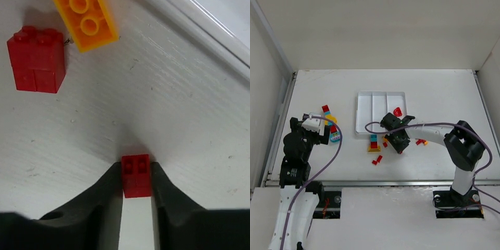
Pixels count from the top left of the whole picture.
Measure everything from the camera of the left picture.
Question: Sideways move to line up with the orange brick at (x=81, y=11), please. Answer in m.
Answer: 0.017 left

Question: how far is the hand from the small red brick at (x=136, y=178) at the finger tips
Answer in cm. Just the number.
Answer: 1.1

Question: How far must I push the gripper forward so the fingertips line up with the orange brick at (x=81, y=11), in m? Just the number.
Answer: 0.006

